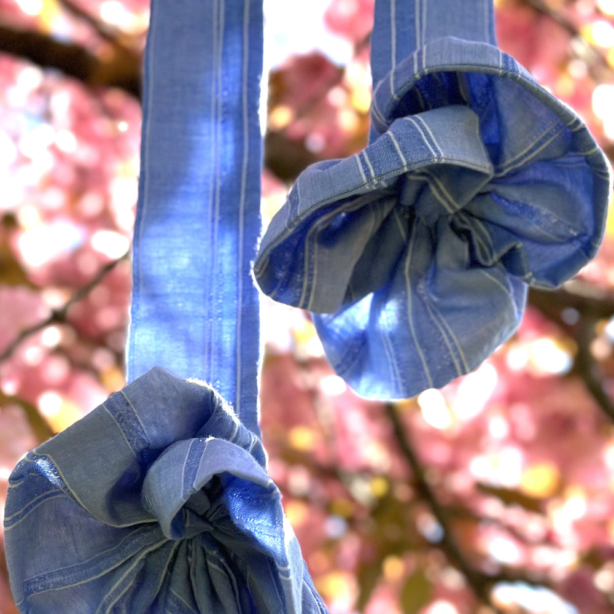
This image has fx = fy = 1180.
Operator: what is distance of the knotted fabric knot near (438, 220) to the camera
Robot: 37.0 centimeters
